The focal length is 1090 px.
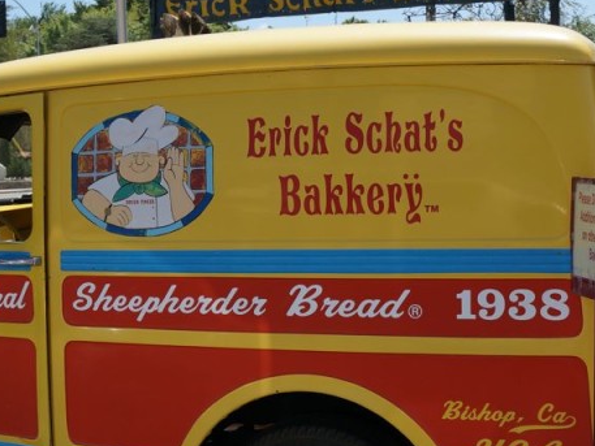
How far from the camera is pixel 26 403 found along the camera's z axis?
434 centimetres

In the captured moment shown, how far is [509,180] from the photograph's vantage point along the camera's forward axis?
367 cm

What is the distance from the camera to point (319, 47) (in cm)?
390

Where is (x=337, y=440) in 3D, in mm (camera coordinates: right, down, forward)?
(145, 779, 3880)

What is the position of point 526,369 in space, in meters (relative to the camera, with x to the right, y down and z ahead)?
(0.77, 0.49, 3.65)

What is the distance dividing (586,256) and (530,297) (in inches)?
13.4

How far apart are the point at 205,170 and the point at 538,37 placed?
1271mm

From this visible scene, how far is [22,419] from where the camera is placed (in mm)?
4358

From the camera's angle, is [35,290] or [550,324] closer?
[550,324]

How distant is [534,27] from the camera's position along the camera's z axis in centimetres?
380

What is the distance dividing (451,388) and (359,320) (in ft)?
1.29

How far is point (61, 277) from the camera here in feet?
13.9

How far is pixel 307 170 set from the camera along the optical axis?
12.8 feet

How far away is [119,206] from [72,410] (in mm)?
833

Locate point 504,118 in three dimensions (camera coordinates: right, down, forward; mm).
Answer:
(695, -348, 3690)

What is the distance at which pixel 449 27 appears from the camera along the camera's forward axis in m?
3.84

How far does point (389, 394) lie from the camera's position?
3795 mm

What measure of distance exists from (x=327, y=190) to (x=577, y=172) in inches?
33.8

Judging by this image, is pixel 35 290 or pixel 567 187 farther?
pixel 35 290

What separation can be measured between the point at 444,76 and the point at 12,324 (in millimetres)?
1965
